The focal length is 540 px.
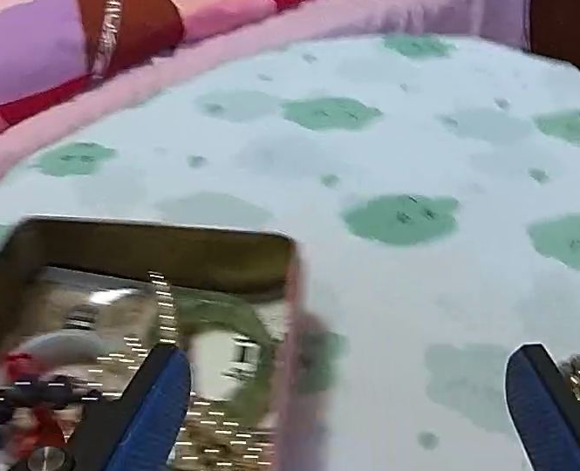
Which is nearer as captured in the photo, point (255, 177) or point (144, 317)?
point (144, 317)

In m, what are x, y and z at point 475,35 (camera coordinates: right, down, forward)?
(0.461, -0.504, 1.227)

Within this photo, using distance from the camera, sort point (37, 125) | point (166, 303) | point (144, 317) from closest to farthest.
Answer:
1. point (166, 303)
2. point (144, 317)
3. point (37, 125)

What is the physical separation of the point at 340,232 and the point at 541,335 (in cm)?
12.2

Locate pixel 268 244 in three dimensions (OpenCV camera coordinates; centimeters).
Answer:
(-1.0, 0.4, 23.8)

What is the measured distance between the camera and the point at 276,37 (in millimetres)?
931

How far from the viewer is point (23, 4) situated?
2.535ft

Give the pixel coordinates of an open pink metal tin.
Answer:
[283,447]

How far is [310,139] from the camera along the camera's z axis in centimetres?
36.4

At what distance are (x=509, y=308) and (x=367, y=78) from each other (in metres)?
0.239

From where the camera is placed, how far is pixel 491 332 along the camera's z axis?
23.8cm

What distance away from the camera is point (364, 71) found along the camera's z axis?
42.2cm

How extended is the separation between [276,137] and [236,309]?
6.33 inches

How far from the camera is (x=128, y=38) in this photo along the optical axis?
0.811 m

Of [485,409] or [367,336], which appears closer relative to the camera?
[485,409]

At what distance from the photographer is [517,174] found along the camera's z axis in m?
0.318

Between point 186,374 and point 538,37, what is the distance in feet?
5.166

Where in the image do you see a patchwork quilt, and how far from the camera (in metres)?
(62, 46), 0.751 metres

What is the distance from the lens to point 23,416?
0.185 m
